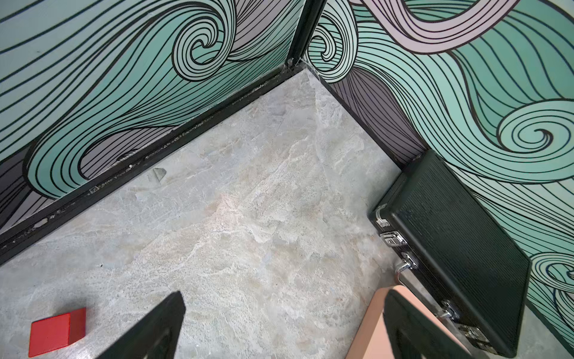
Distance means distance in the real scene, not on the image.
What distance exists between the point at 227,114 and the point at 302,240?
0.859ft

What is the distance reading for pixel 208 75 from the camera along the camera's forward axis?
1.184 ft

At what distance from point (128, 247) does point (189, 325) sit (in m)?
0.125

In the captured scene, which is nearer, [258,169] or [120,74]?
[120,74]

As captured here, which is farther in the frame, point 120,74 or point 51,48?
point 120,74

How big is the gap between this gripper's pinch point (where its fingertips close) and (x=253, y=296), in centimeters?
22.8

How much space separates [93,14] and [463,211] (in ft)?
1.991

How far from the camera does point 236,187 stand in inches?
13.36

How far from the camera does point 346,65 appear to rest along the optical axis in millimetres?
465

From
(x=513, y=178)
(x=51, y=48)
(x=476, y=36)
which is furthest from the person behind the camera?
(x=513, y=178)

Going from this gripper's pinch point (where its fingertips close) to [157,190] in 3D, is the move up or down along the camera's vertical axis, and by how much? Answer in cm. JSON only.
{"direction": "up", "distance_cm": 4.1}

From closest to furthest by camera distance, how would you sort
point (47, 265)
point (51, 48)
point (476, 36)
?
point (51, 48)
point (47, 265)
point (476, 36)

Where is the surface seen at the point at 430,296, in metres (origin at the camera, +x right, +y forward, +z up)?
(0.281, 0.383, -0.202)

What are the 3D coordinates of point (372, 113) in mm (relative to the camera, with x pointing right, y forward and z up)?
(215, 484, 157)

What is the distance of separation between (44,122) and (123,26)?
0.137m

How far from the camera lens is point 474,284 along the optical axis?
0.343m

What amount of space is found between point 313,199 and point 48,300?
369 millimetres

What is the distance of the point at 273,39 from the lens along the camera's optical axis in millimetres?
425

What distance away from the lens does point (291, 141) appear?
15.88 inches

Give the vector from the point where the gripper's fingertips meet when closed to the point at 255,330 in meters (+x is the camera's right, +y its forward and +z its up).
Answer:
(-0.039, 0.186, -0.142)

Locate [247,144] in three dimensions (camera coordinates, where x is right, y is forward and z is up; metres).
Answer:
(-0.066, 0.372, 0.068)

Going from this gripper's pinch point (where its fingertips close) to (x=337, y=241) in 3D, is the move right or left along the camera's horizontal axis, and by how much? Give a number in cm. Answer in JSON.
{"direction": "right", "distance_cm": 9.7}

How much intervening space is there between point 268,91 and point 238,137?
0.448 feet

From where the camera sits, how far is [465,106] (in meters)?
0.364

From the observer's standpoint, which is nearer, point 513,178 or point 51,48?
point 51,48

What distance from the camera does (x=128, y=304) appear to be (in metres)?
0.249

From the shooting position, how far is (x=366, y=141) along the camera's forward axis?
466 mm
